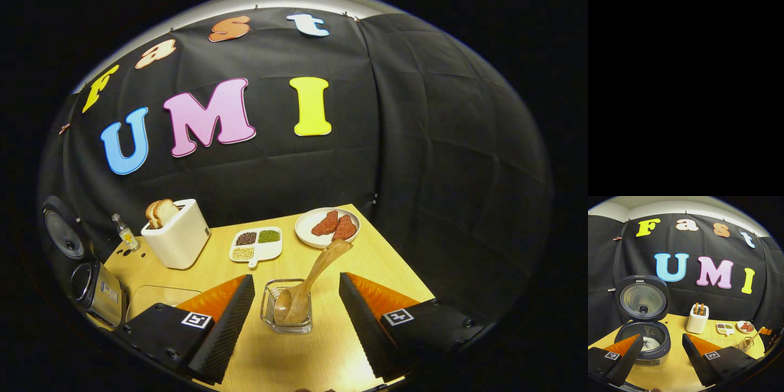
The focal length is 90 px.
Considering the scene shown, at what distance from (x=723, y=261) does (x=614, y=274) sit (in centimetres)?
118.0

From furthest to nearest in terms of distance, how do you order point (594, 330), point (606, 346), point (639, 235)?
point (639, 235) → point (594, 330) → point (606, 346)

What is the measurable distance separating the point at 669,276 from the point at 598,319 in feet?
3.06

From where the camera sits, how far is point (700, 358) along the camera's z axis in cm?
7.0

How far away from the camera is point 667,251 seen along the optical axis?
2.421 ft

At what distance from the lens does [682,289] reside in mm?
805

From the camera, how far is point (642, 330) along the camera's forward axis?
375 mm

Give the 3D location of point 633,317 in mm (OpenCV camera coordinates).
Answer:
(-252, 136, 355)

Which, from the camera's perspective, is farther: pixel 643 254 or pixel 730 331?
pixel 643 254

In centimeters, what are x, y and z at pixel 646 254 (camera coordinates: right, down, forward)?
(-38.0, -47.7, 75.1)

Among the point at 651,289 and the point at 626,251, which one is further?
the point at 626,251

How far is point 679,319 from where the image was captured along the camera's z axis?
0.74 m

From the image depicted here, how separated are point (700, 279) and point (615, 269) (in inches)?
37.06

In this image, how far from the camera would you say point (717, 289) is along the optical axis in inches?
30.81

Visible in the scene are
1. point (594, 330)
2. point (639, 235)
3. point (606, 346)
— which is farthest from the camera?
point (639, 235)

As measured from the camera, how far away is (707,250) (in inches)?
28.05

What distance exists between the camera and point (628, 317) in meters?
0.35

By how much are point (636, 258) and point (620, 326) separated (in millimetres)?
1017

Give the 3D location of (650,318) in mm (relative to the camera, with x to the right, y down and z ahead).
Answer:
(-169, 136, 381)

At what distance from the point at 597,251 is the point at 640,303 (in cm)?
84.6

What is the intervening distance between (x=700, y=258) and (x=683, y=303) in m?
0.50

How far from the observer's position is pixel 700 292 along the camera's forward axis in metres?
0.80

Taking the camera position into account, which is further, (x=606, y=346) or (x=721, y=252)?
(x=721, y=252)
